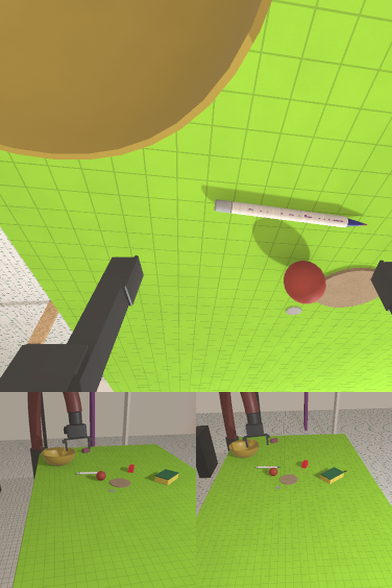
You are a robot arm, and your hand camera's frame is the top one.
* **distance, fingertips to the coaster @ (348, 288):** 26 cm
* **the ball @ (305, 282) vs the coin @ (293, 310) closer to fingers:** The ball
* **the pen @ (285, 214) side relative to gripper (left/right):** Right
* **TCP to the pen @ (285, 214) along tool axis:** 10 cm
